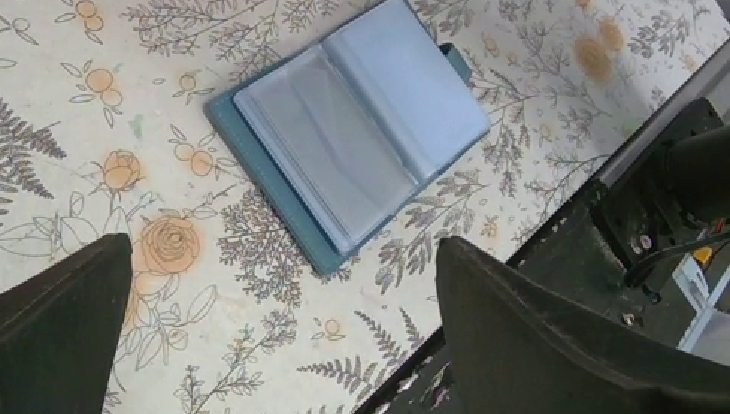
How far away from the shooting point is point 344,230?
0.32 meters

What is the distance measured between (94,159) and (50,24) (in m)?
0.07

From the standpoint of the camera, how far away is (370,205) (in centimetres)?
33.4

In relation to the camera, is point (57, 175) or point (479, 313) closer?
point (479, 313)

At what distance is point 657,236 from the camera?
1.523 feet

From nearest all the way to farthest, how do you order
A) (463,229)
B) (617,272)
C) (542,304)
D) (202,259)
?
(542,304), (202,259), (463,229), (617,272)

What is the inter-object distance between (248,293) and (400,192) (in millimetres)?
101

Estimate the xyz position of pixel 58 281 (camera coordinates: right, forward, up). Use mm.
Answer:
(-52, 106, -13)

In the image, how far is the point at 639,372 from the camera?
0.255ft

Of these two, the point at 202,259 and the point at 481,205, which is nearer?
the point at 202,259

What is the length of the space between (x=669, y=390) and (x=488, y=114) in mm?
367

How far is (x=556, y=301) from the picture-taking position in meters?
0.11

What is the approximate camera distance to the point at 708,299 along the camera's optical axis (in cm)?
49.9

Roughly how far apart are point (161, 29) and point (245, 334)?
0.15 m

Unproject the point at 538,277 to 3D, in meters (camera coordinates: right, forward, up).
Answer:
(0.103, 0.406, -0.042)

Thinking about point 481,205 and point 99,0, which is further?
point 481,205

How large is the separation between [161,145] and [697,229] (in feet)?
1.29

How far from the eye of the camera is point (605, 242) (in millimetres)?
449

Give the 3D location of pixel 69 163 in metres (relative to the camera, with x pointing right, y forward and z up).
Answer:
(-0.128, 0.265, 0.019)

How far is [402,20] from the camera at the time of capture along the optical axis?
14.80 inches

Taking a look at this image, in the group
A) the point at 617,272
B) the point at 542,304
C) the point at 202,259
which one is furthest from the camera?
the point at 617,272

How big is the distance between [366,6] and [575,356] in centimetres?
33.5

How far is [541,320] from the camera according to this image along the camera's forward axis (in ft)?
0.32
